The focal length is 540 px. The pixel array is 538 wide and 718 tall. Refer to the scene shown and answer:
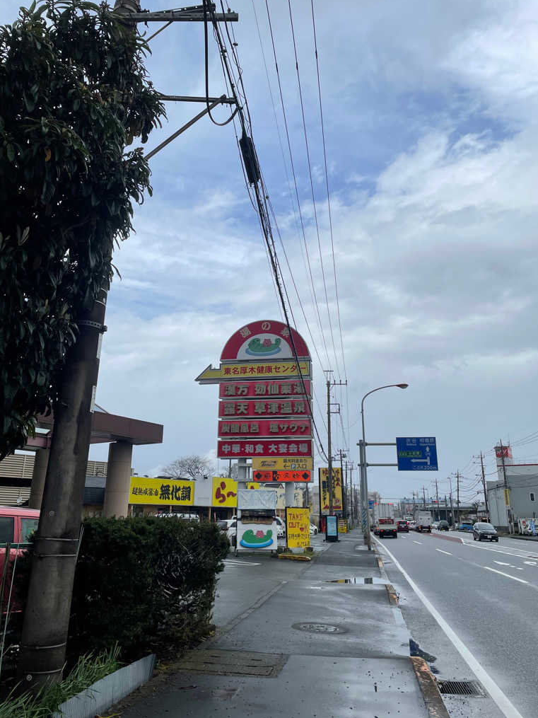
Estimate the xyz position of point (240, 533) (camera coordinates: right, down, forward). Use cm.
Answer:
(-125, 770, 2380)

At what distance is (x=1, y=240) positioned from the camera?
12.2 ft

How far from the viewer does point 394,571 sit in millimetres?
18899

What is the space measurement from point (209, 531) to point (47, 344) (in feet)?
12.9

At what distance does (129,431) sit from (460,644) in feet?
44.2

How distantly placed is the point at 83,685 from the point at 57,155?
4.29m

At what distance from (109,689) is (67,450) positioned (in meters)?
2.21

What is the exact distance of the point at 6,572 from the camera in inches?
179

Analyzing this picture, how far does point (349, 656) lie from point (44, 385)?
5.21 m

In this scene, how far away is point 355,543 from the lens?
121 feet

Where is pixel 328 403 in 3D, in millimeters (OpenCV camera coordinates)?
(5260, 3953, 47861)

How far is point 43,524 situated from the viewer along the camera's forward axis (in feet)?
15.0

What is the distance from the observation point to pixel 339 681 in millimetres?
5799

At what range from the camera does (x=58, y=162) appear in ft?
13.0

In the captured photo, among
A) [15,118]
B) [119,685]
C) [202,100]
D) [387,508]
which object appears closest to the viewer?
[15,118]

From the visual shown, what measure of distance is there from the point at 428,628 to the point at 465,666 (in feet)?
8.11

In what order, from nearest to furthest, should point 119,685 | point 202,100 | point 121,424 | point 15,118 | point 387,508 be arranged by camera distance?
1. point 15,118
2. point 119,685
3. point 202,100
4. point 121,424
5. point 387,508

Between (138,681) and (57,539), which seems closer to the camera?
(57,539)

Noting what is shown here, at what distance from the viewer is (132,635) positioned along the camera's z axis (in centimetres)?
534

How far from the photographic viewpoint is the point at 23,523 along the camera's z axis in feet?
25.2

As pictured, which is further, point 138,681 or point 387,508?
point 387,508

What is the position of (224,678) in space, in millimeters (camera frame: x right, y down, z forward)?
(-479, 3429, 5796)

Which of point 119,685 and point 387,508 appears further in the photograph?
point 387,508
